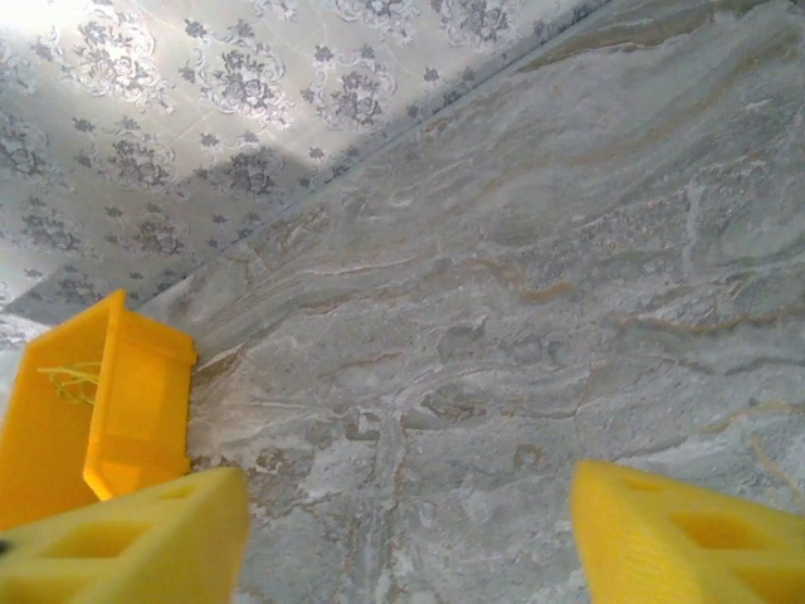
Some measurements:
What's the forward offset of the yellow bin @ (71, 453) from the fingertips along the tool axis, in inches?

9.3 in.

From the wrist camera view, is the yellow bin on the gripper's left side? Return a boolean.

True

